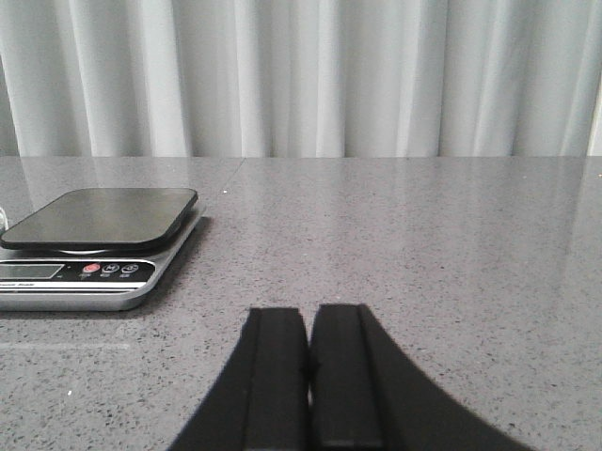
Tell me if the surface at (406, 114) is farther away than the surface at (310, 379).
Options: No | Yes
Yes

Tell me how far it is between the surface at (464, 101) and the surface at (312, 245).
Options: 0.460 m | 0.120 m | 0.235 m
0.460 m

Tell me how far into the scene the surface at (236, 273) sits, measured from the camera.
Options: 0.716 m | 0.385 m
0.385 m

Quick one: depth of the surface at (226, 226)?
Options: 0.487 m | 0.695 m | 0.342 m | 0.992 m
0.487 m

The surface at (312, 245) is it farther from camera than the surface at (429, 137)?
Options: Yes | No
No

